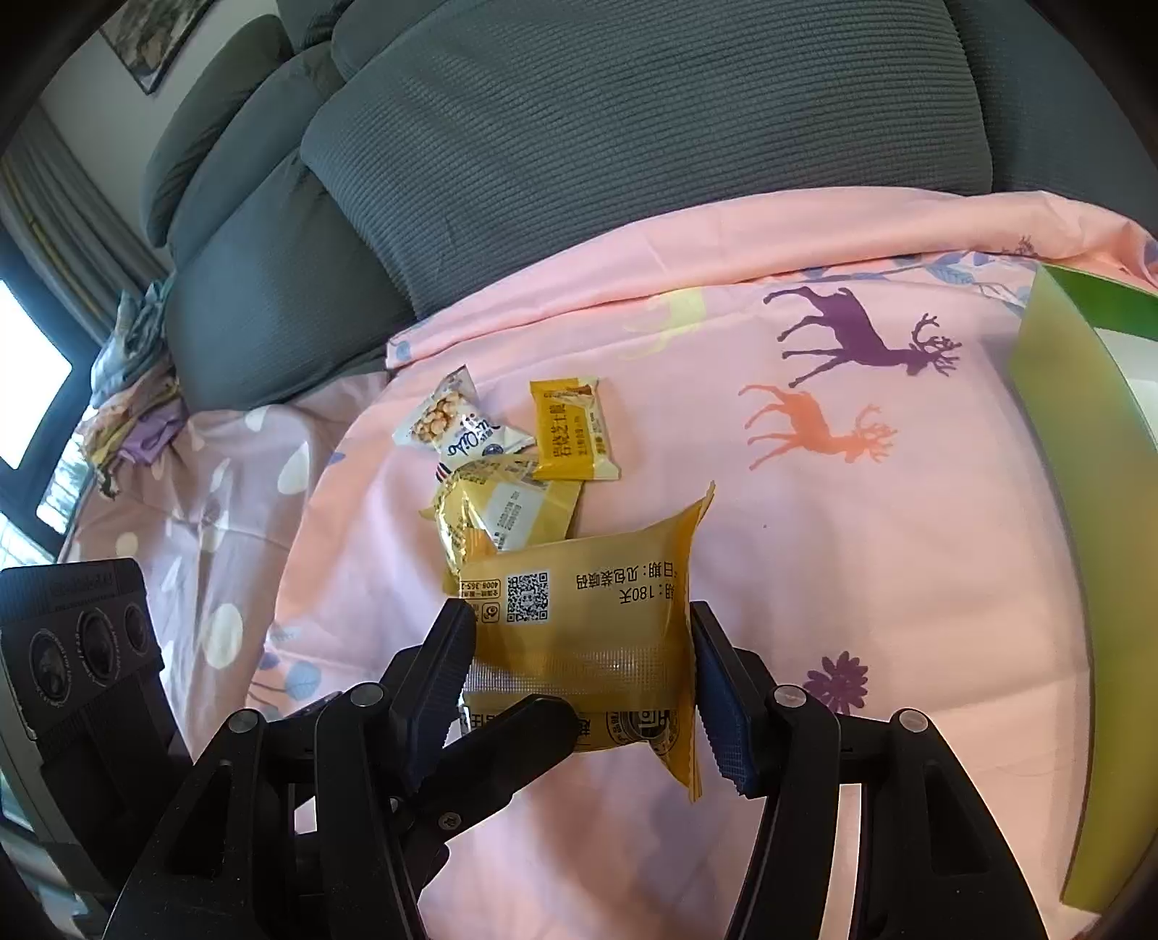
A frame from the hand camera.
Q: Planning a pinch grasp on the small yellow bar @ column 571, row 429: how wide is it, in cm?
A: 3.8 cm
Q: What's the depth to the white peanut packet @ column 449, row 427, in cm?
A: 25.4 cm
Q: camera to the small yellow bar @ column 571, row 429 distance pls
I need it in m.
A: 0.237 m
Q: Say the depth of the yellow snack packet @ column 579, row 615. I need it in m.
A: 0.108 m
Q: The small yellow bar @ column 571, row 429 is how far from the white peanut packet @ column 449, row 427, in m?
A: 0.074 m
